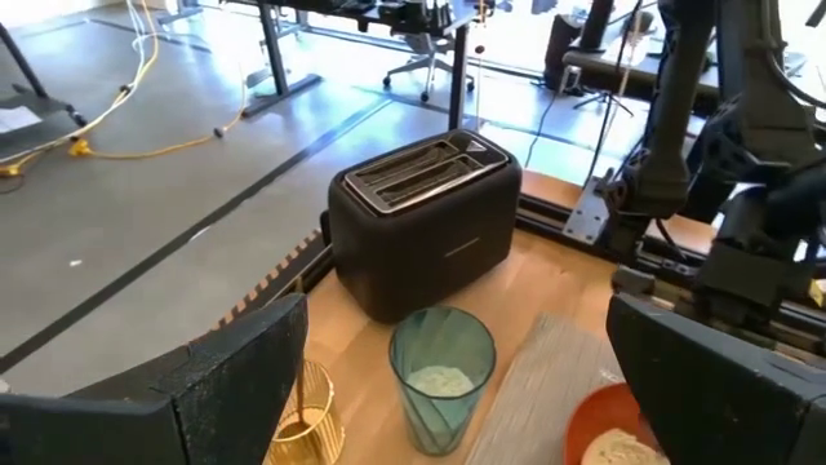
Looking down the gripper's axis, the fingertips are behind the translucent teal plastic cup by 255mm.
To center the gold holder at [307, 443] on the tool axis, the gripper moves 112mm to the left and 255mm down.
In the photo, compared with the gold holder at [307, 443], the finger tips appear higher.
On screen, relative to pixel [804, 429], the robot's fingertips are higher.
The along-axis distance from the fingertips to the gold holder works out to 199mm.
